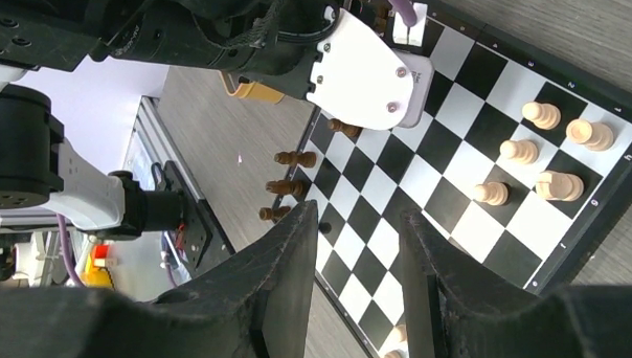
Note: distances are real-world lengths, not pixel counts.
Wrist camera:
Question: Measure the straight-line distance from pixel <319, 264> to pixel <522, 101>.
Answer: Approximately 9.8 inches.

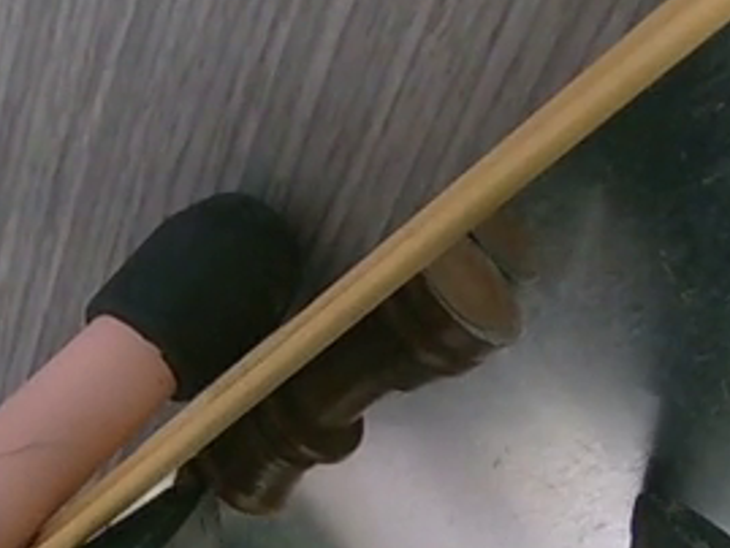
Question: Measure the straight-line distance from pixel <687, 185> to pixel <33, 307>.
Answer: Approximately 4.0 inches.

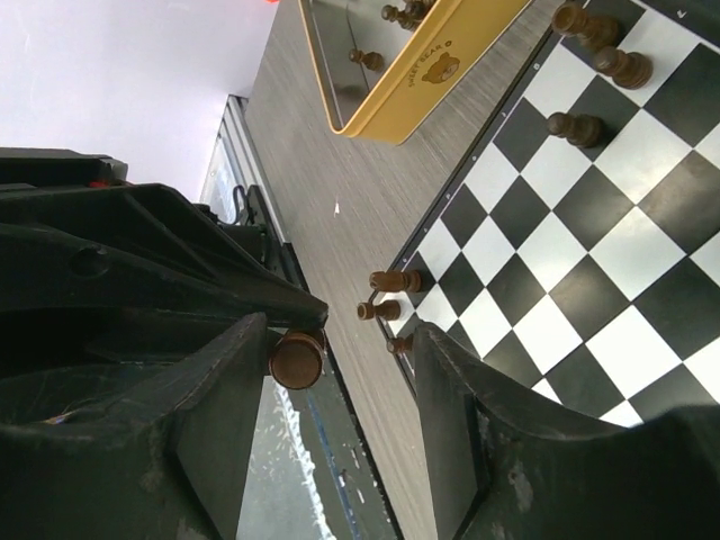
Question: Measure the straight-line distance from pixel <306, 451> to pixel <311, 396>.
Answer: Approximately 2.4 inches.

